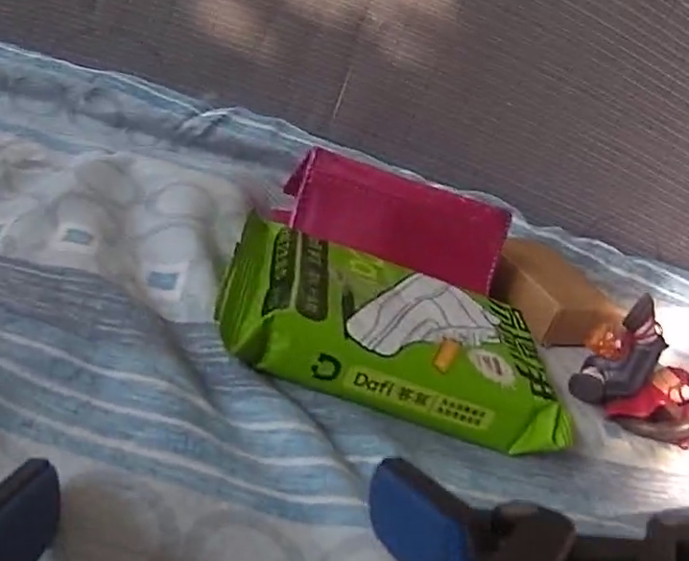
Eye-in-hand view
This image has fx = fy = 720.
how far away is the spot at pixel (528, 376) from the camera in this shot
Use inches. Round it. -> 10 inches
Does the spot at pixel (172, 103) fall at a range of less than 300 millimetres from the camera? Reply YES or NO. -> NO
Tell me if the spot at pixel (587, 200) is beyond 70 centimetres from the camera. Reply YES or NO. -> NO
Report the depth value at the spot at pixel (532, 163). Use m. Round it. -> 0.42 metres
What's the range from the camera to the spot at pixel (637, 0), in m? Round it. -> 0.38 metres
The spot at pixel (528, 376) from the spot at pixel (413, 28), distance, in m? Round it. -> 0.22 metres
